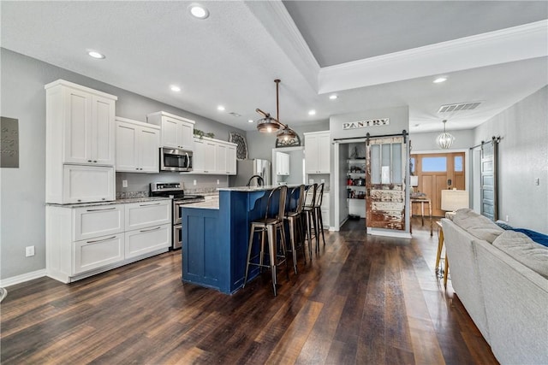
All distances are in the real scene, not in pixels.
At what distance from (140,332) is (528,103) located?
22.4 feet

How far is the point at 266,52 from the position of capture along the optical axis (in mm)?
2789

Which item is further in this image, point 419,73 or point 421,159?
point 421,159

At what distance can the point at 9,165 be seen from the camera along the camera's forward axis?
2.75m

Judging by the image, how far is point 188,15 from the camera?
2.20 meters

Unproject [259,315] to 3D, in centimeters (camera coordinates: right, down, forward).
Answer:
(-13, 120, 208)

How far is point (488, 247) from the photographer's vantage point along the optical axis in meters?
1.54

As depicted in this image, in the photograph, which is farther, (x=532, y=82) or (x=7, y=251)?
(x=532, y=82)

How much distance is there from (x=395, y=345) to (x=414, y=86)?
12.4 ft

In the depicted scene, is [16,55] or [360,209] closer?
[16,55]

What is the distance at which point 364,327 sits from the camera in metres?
1.91

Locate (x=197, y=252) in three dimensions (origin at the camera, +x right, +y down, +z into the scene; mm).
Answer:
(-894, 820, 2699)

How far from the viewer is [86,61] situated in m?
3.06

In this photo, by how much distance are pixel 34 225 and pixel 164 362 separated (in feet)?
9.12

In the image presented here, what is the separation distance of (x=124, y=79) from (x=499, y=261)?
15.5 feet

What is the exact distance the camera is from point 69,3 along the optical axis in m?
2.08

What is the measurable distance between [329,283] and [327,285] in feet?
0.18

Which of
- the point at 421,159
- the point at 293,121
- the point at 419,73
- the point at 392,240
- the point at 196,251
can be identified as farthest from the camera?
the point at 421,159

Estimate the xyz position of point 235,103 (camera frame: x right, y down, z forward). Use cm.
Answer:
(-79, -160, 466)

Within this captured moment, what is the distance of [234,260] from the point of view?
2561 mm

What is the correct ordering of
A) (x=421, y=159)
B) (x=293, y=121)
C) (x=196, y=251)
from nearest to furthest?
(x=196, y=251) → (x=293, y=121) → (x=421, y=159)

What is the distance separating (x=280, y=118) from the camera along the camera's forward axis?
5836mm

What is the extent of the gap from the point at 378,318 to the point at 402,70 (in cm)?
343
